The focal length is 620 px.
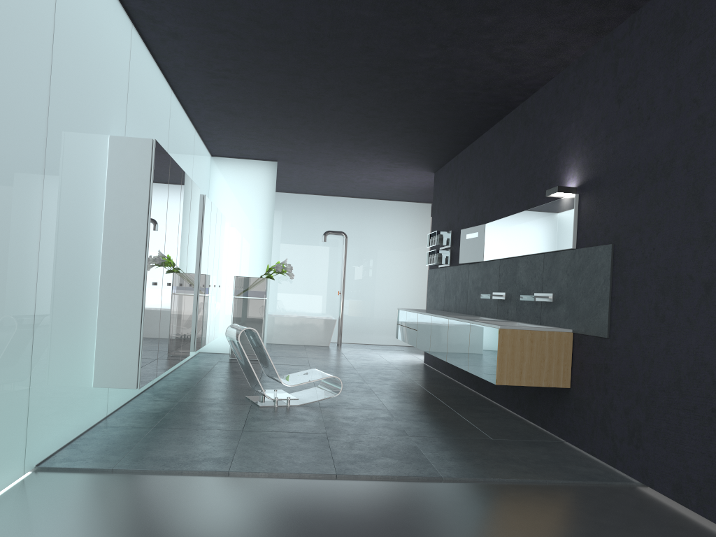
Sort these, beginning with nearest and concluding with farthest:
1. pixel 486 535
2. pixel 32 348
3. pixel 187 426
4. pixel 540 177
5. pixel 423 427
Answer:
1. pixel 486 535
2. pixel 32 348
3. pixel 187 426
4. pixel 423 427
5. pixel 540 177

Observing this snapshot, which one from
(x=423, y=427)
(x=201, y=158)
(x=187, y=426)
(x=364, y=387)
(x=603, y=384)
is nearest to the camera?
(x=603, y=384)

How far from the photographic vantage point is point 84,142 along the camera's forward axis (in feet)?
15.9

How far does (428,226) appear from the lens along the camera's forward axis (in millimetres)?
16268

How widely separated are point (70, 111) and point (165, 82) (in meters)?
3.27

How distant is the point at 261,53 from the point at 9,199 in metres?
3.66

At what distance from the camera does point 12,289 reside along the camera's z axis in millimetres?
3732

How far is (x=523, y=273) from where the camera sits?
727cm

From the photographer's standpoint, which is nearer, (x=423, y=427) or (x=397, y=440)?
(x=397, y=440)

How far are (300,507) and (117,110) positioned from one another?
3.93m

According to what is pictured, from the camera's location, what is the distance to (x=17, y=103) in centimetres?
365

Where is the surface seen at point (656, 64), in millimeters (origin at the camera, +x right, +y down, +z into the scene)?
(2320, -1687, 4812)

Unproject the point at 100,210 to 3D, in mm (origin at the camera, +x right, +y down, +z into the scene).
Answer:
(-2216, -612, 5331)

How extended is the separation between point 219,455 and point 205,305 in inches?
194

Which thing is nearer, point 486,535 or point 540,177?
point 486,535

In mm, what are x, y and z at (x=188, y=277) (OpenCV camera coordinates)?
(-2105, -51, 7694)

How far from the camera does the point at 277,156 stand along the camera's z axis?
38.1 ft

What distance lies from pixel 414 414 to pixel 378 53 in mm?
3888

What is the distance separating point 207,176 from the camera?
1156 centimetres

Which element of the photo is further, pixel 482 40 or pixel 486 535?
pixel 482 40

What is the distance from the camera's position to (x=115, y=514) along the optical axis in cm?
351

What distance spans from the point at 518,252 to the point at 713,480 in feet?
12.7

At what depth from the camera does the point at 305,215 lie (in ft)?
52.3
